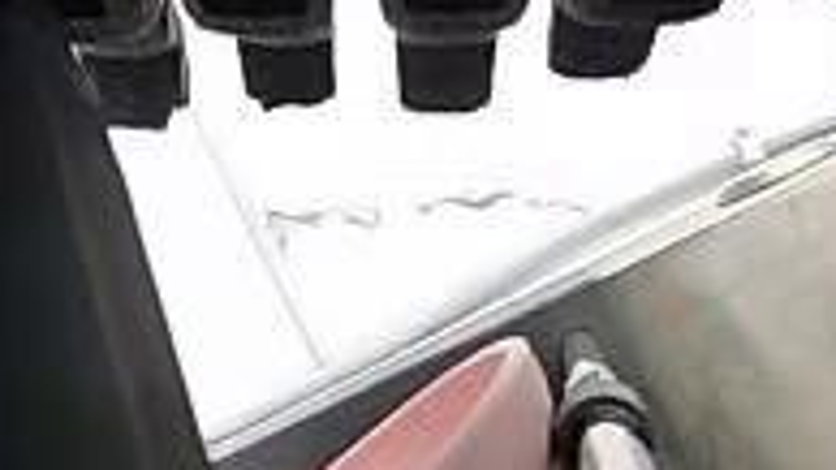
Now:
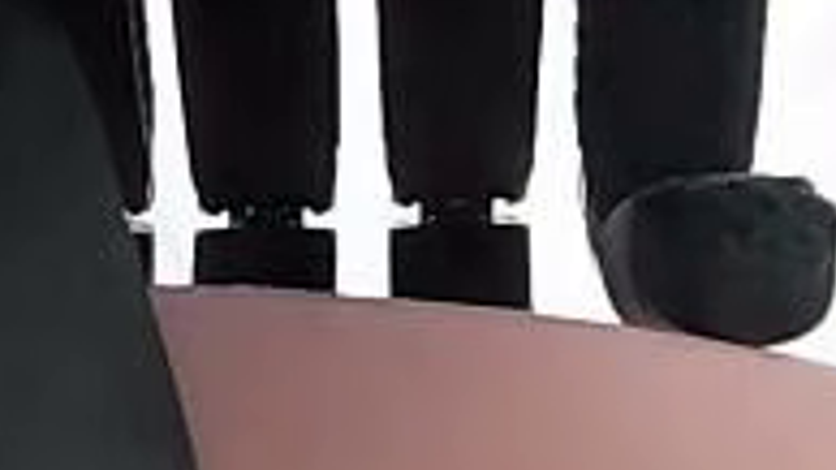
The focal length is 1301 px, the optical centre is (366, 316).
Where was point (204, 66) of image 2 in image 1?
moved
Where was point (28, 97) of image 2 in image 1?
on the gripper
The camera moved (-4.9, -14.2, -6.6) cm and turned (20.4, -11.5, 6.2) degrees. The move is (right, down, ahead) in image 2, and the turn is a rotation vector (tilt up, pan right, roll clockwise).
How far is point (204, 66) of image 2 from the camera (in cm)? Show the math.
In image 1: it moved, so can't triangulate
Estimated depth ≈ 12.4 cm
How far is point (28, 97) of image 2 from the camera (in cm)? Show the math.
In image 1: it moves with the camera, so can't triangulate
Estimated depth ≈ 6.0 cm
